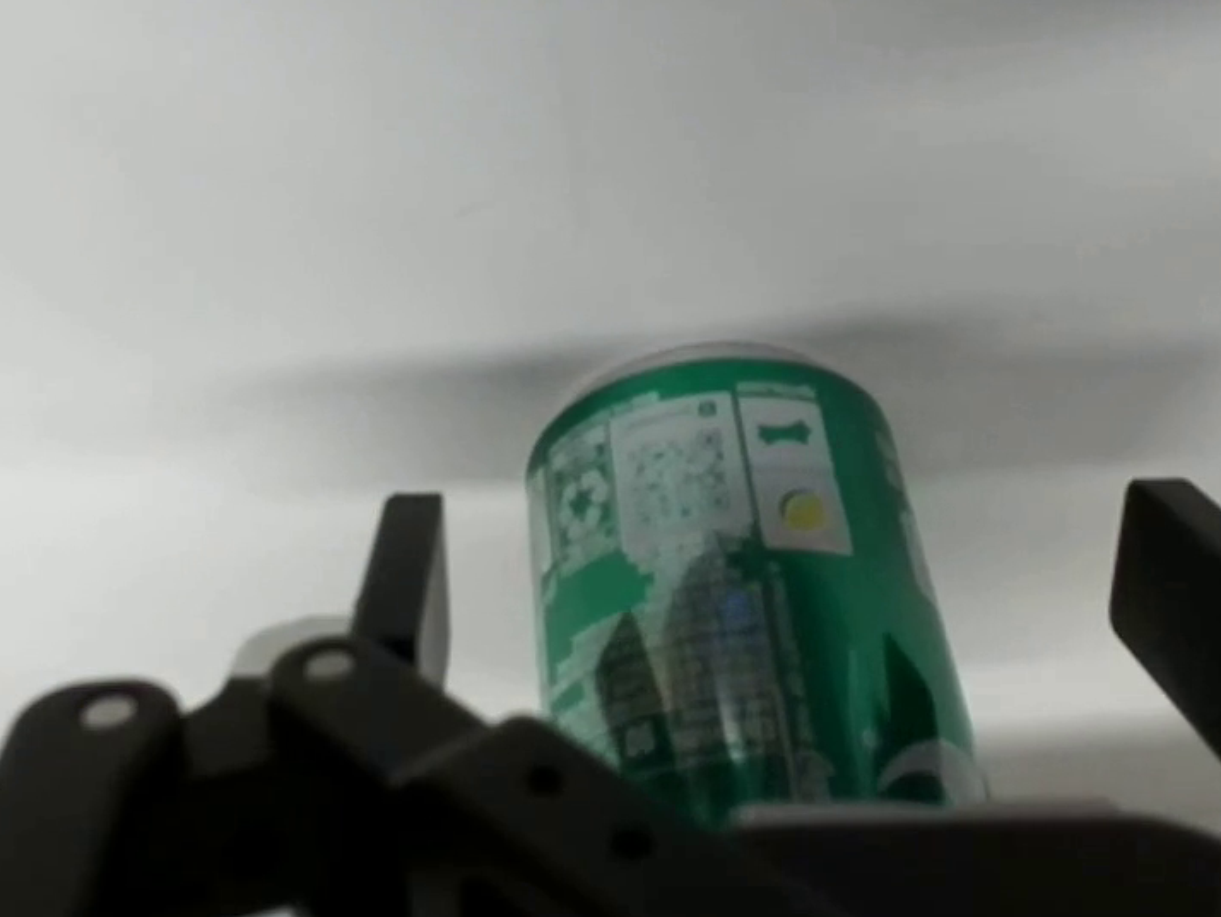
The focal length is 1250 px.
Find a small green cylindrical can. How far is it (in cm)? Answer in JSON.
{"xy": [744, 652], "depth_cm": 15.6}
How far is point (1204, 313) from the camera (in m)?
0.182
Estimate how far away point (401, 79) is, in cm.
14.3
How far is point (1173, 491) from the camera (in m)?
0.151
